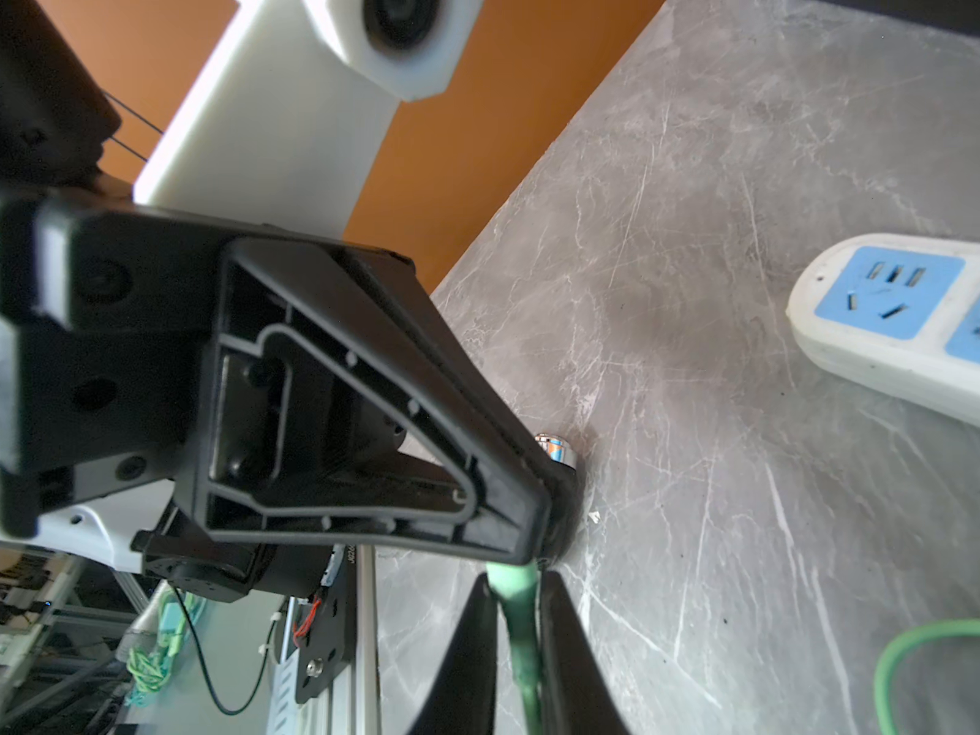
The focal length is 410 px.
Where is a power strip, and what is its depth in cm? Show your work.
Location: (979, 330)
Endpoints: (950, 415), (971, 243)
Size in the image = sqrt((971 - 950)^2 + (415 - 243)^2) = 173 px
Real size ≈ 5.7 cm
Distance = focal length * real size / size in the image = 410 * 5.7 / 173 = 13.5 cm
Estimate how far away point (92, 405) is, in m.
0.086
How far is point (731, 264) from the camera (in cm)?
24.6
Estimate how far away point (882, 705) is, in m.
0.130
